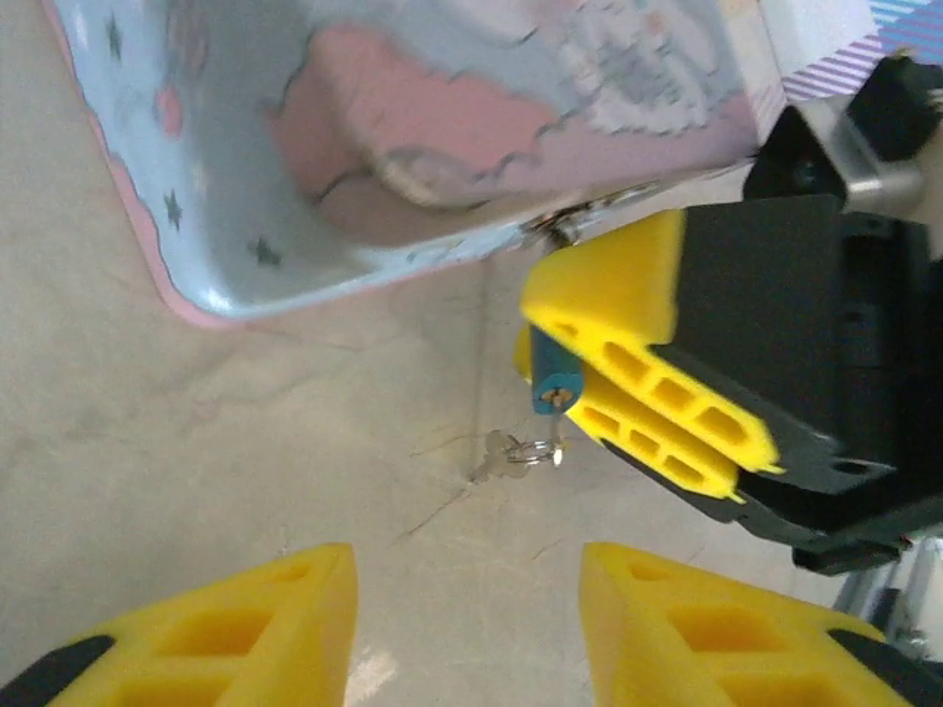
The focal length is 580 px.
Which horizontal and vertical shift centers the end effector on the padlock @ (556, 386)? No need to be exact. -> Right by 0.02 m, up by 0.00 m.
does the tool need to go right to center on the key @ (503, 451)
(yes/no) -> Yes.
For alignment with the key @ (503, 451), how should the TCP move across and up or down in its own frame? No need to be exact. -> Right by 0.01 m, down by 0.03 m.
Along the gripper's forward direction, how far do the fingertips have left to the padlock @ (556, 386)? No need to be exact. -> 0.05 m.
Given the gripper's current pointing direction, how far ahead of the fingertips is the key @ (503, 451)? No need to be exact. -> 0.08 m.
